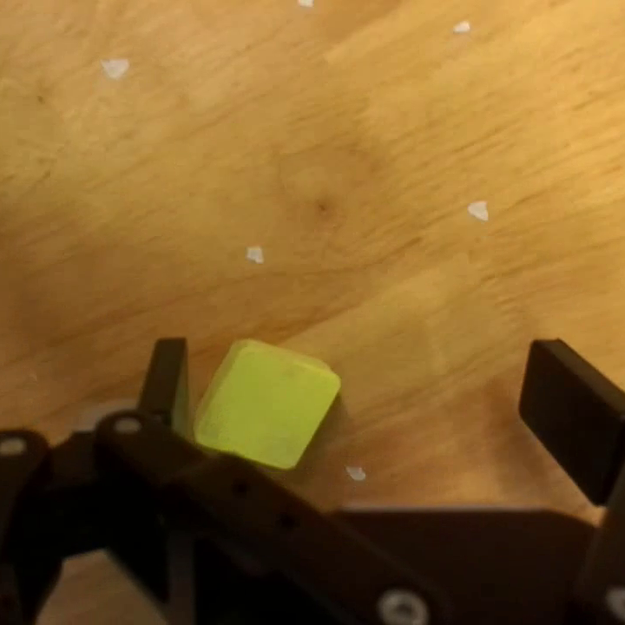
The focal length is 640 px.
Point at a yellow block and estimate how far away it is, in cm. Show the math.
Pixel: (269, 396)
Edge pixels: (210, 386), (320, 421)
Apparent size = sqrt((320 - 210)^2 + (421 - 386)^2) = 115 px
Actual size ≈ 3.2 cm
Depth = focal length * actual size / apparent size = 640 * 3.2 / 115 = 17.8 cm
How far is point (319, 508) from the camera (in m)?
0.200
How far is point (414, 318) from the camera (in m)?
0.200
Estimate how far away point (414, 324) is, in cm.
20.0
